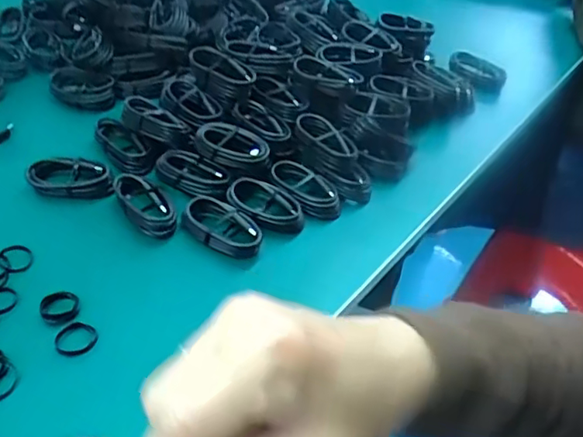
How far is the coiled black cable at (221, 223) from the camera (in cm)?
48.5
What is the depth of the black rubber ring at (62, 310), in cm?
42.1
